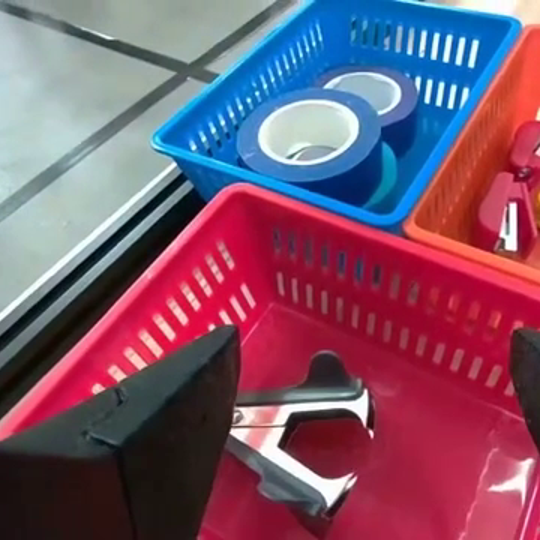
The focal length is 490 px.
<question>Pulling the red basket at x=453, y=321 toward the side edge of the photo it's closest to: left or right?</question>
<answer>Right.</answer>
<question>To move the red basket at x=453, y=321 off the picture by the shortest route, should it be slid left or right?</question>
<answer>Right.</answer>
